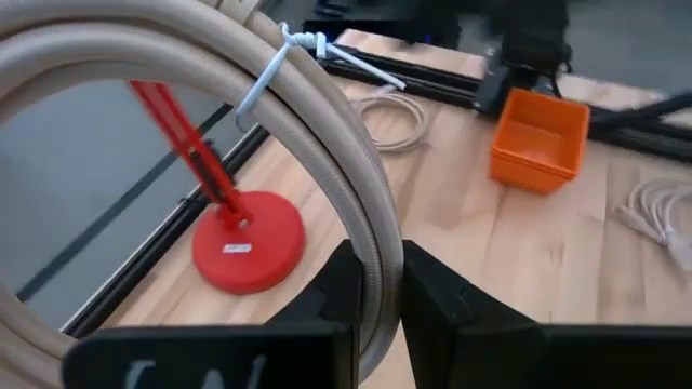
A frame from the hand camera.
> Estimate depth: the spot at pixel 93,116. Roughly is fine.
Roughly 207 cm
> Which is closest to the camera between the spot at pixel 29,173 and the spot at pixel 464,257?
The spot at pixel 464,257
> quick check: the spot at pixel 212,51 or the spot at pixel 543,57 closer to cam?
The spot at pixel 212,51
> How far from the camera would you say the spot at pixel 163,34 is? Roughly is fine.
Roughly 6 cm
> Find the distance between the spot at pixel 557,270 and the camera. Roughly is fine.
Roughly 44 cm
> If you measured straight from the spot at pixel 29,173 to the spot at pixel 543,57 with a ruler, what would you get? Roughly is fine.
Roughly 232 cm
> What's the as-the-crow-flies distance from the spot at pixel 93,116 to the spot at pixel 163,34? Roughly is fine.
Roughly 254 cm
